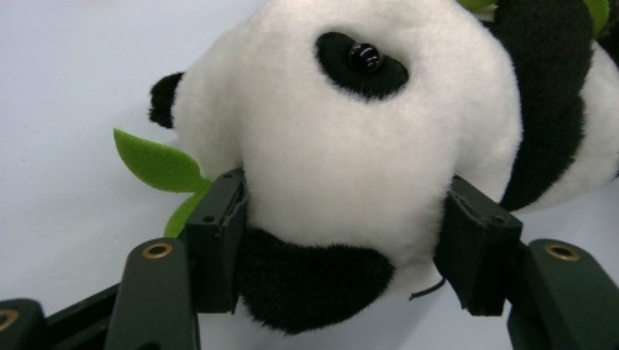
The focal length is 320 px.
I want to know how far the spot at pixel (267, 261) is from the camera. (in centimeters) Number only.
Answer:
8.5
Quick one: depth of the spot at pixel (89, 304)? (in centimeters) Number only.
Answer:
6.3
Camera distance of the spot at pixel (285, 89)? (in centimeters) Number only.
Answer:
8.8
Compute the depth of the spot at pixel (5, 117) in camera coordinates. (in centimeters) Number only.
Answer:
15.7
